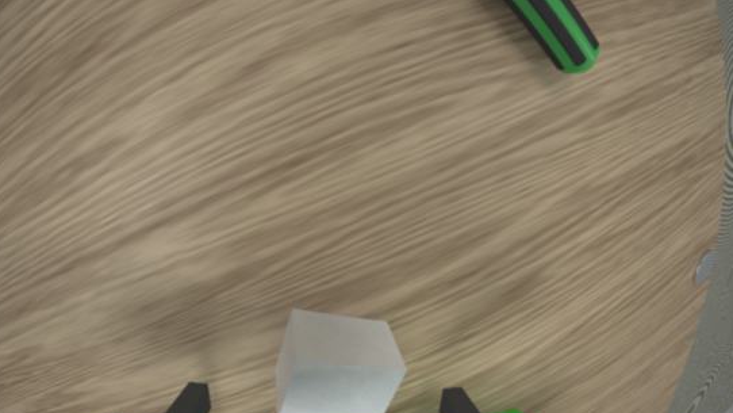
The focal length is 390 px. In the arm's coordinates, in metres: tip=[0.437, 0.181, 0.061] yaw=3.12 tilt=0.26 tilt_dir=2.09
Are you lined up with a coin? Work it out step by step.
Coin: pixel (703, 267)
Going straight down, the gripper lands at: (319, 369)
Gap right in the picture ≈ 0.232 m
Gap up in the picture ≈ 0.022 m
Picture right, in the arm's axes = (cos(yaw), sin(yaw)) = (cos(3.12), sin(3.12)) = (-1.000, 0.022)
Picture up, in the arm's axes = (-sin(yaw), cos(yaw)) = (-0.022, -1.000)
Move = gap right · picture right + gap up · picture up = 0.232 · (-1.000, 0.022) + 0.022 · (-0.022, -1.000) = (-0.232, -0.017) m
Target = tip + move = (0.437, 0.181) + (-0.232, -0.017) = (0.205, 0.164) m
Distance to move = √((-0.232)² + (-0.017)²) = 0.233 m
Lined up (within 0.02 m)? 0.233 ≥ 0.02, so no
